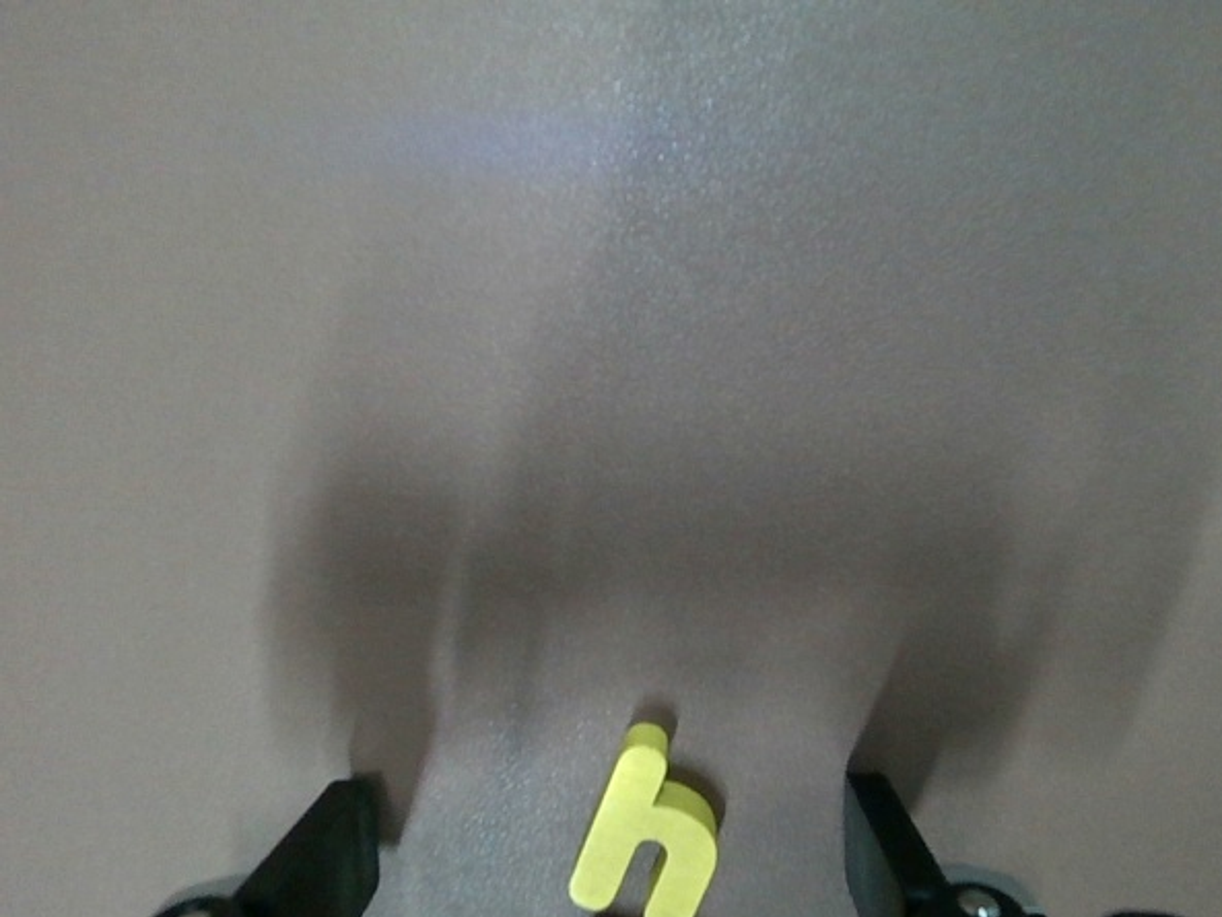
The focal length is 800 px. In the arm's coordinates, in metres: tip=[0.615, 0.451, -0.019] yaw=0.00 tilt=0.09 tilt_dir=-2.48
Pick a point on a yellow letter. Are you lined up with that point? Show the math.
Yellow letter: pixel (643, 808)
Spot straight below the gripper: (611, 788)
Error right in the image ≈ 0.009 m
Error up in the image ≈ 0.010 m (as if seen from straight overhead; perspective puts the point's pixel below the landing spot)
Image right, in the arm's axes = (cos(yaw), sin(yaw)) = (cos(0.00), sin(0.00)) = (1.000, 0.000)
Image up, in the arm's axes = (-sin(yaw), cos(yaw)) = (0.000, 1.000)
Move = error right × image right + error up × image up = 0.009 × (1.000, 0.000) + 0.010 × (0.000, 1.000) = (0.009, 0.010) m
New position = tip + move = (0.615, 0.451) + (0.009, 0.010) = (0.624, 0.461) m
Distance to move = √(0.009² + 0.010²) = 0.013 m
Lined up (within 0.02 m)? 0.013 < 0.02, so yes
